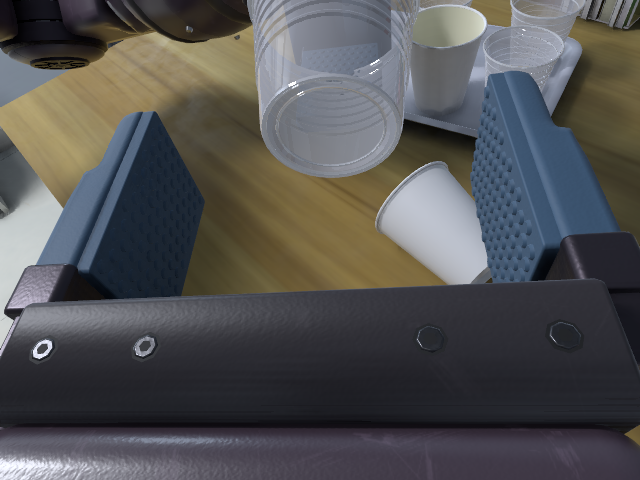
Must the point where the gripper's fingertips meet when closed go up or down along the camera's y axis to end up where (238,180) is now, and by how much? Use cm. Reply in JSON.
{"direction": "up", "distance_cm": 3.7}

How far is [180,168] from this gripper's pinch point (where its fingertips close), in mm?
43

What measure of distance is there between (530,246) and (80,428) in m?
0.081

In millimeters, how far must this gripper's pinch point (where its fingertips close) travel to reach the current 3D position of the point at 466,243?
221

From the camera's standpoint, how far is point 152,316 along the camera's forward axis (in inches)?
2.83

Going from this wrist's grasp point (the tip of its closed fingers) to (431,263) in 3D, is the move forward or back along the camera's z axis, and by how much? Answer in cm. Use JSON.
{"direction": "forward", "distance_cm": 21.2}

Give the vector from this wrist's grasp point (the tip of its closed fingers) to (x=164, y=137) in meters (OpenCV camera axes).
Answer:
(-0.045, -0.002, -0.005)

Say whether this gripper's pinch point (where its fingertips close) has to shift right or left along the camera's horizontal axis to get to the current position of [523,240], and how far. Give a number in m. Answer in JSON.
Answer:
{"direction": "right", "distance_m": 0.039}

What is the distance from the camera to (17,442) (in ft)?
0.206

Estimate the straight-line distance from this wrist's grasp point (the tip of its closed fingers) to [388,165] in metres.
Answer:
0.338

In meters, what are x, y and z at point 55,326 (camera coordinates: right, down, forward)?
(-0.044, 0.014, 0.074)

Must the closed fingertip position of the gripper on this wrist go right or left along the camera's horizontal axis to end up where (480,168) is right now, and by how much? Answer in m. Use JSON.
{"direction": "right", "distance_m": 0.043}

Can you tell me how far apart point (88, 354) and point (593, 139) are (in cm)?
49.0

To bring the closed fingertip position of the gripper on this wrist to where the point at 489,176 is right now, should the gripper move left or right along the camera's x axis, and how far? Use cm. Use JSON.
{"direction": "right", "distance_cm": 4.1}

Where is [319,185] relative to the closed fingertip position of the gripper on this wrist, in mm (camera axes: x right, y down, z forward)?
(-2, -29, 325)

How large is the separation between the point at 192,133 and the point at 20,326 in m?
0.495

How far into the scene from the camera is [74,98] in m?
0.625

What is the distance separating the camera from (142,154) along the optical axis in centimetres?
11.2

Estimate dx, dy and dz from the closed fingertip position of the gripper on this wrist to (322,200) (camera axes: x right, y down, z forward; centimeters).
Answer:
(0.1, -1.2, 31.3)

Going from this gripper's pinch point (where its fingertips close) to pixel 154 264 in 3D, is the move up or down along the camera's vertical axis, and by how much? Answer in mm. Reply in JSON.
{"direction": "down", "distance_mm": 33}
